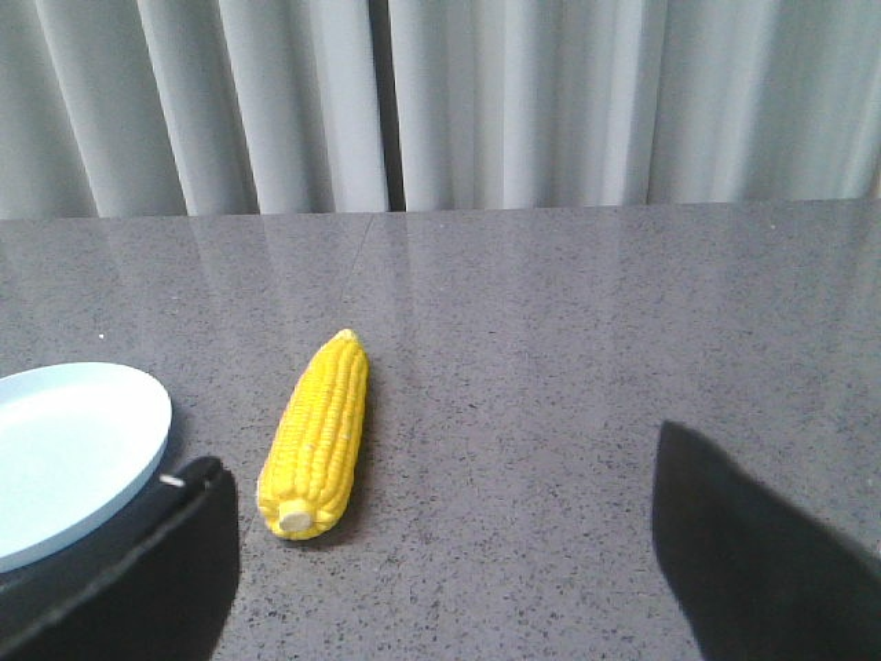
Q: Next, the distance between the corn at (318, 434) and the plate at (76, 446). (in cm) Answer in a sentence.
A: My estimate is 18.2 cm.
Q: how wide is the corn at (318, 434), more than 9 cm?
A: No.
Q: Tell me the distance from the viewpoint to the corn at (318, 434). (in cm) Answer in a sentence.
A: I'd say 38.1 cm.
